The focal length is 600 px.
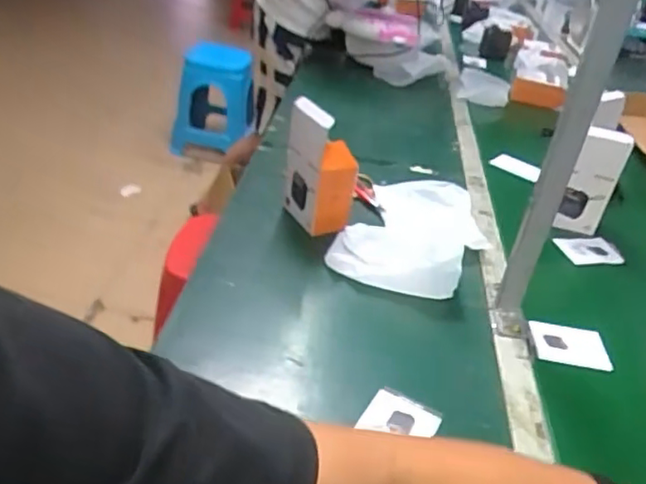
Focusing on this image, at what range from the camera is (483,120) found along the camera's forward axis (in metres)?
1.417

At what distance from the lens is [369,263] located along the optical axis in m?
0.807

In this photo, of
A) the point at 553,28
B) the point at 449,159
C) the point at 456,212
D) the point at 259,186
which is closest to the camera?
the point at 456,212

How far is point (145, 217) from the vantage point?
7.098ft

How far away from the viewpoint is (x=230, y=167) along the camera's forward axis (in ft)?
6.104

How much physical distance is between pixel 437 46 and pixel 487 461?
1292 mm

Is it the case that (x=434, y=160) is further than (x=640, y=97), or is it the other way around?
(x=640, y=97)

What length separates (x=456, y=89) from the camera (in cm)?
144.3

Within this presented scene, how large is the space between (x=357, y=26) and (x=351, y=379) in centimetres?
100.9

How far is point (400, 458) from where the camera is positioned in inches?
14.32

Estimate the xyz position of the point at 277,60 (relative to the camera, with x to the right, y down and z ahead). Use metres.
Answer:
(-0.123, -0.487, 1.614)

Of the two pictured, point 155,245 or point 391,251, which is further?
point 155,245

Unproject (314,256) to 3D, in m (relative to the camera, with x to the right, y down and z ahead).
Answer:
(-0.011, 0.020, 0.812)

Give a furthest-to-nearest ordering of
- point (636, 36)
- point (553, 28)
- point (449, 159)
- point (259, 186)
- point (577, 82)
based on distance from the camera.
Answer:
1. point (553, 28)
2. point (636, 36)
3. point (449, 159)
4. point (259, 186)
5. point (577, 82)

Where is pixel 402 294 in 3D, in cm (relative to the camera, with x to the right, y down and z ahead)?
(10.3, 6.8, 77.5)

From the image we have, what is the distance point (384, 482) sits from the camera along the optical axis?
0.358 meters

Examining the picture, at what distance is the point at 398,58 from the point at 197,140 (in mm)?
1124

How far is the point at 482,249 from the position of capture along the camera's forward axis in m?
0.871

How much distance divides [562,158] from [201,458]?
55.8 cm

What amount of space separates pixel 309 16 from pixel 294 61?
0.118 metres

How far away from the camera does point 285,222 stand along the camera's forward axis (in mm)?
886

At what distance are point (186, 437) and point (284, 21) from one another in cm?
143.3
